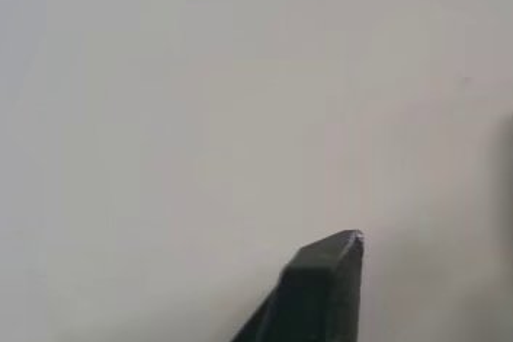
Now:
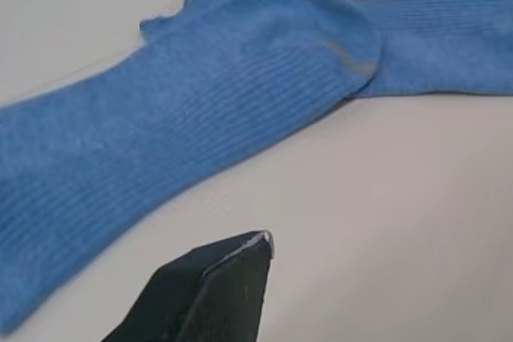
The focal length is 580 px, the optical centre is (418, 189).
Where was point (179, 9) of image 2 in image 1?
out of view
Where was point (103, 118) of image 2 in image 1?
out of view
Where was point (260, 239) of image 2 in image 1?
on the gripper
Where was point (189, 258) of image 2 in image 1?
on the gripper
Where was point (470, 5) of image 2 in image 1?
out of view
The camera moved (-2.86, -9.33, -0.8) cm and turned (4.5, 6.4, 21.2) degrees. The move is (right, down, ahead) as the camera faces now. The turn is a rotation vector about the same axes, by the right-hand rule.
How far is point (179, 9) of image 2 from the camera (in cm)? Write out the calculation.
Match in image 1: out of view, so can't triangulate
Estimated depth ≈ 28.4 cm
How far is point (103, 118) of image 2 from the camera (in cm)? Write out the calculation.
Match in image 1: out of view, so can't triangulate
Estimated depth ≈ 22.1 cm
